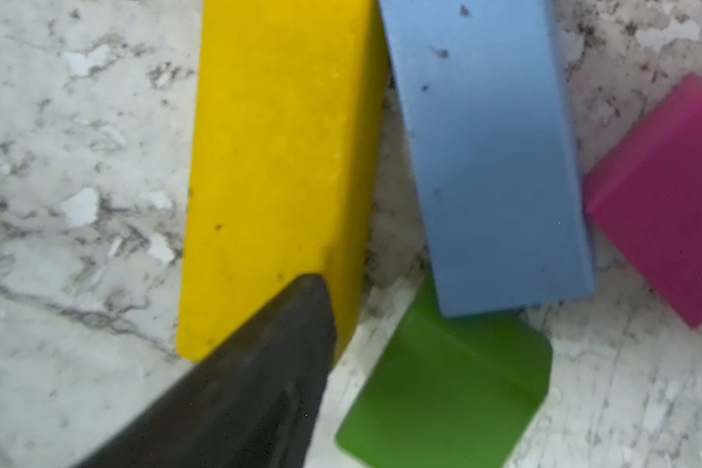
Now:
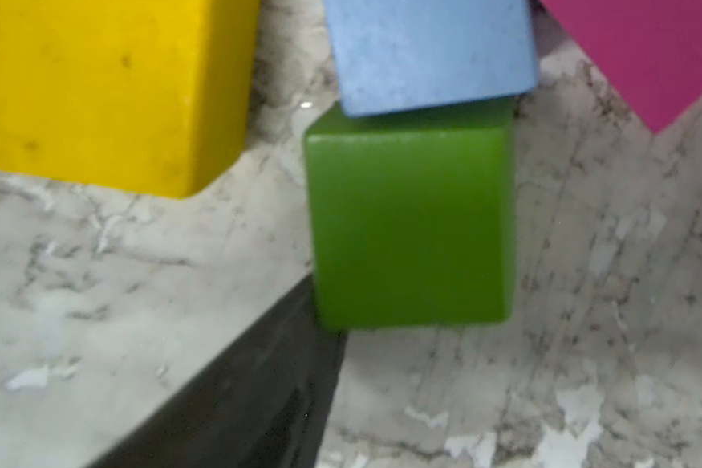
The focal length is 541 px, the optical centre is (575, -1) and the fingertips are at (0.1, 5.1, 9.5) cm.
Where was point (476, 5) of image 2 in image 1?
[542, 228]
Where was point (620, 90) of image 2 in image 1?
[662, 295]
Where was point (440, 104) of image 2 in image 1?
[513, 308]
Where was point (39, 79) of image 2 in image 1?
[218, 292]
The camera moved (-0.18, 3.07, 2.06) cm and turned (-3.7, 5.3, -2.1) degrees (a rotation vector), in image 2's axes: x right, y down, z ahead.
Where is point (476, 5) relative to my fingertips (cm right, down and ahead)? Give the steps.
Match in image 1: (542, 228)
Lens distortion: small, but non-square pixels can throw off triangulation
Estimated depth ≈ 7.8 cm
Right of the camera = (x - centre x) * depth / focal length = (476 - 575) * 7.8 / 541 = -1.4 cm
Down from the camera = (y - centre y) * depth / focal length = (5 - (-1)) * 7.8 / 541 = 0.1 cm
Offset = (right, down, depth) - fingertips = (-1.4, 0.1, 7.8) - (0.1, 5.1, 9.5) = (-1.5, -5.0, -1.7) cm
Would closing now pinch that exact spot? no
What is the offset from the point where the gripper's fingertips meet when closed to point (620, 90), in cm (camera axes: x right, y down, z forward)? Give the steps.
Match in image 1: (662, 295)
Lens distortion: small, but non-square pixels can throw off triangulation
Estimated depth ≈ 8.0 cm
Right of the camera = (x - centre x) * depth / focal length = (620 - 575) * 8.0 / 541 = 0.7 cm
Down from the camera = (y - centre y) * depth / focal length = (90 - (-1)) * 8.0 / 541 = 1.3 cm
Offset = (right, down, depth) - fingertips = (0.7, 1.3, 8.0) - (0.1, 5.1, 9.5) = (0.6, -3.8, -1.5) cm
Would closing now pinch that exact spot? no
